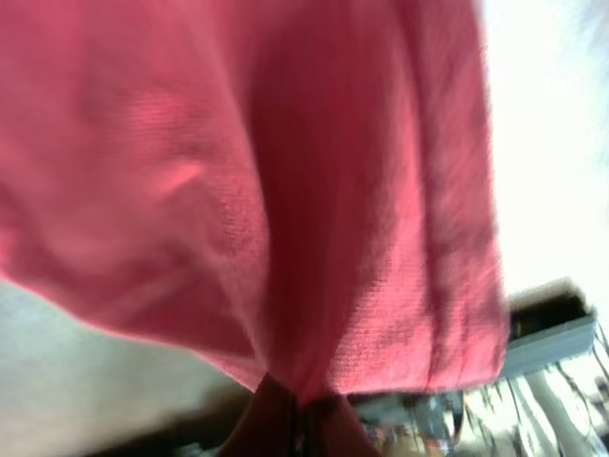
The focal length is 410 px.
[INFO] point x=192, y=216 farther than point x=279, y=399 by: 4 inches
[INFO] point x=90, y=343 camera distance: 10 inches
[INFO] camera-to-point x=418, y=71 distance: 6 inches
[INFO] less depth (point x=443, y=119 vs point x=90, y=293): point x=443, y=119
